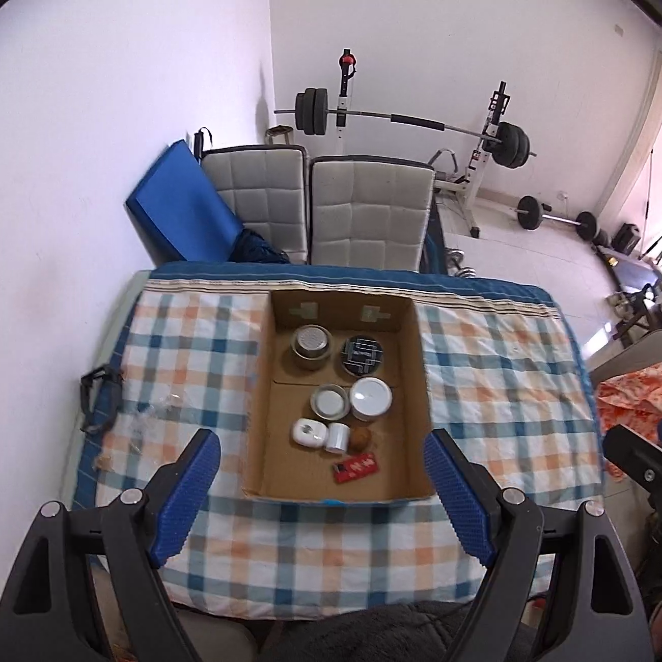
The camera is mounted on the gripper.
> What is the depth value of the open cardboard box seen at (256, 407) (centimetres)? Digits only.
45.7
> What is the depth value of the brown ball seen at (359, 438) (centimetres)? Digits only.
48.8
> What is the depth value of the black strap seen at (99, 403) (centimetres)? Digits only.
53.7
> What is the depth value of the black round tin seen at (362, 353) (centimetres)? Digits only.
56.7
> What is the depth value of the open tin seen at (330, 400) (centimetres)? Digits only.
53.1
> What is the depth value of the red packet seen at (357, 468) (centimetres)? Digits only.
47.8
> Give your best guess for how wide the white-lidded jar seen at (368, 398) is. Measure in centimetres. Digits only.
7.3
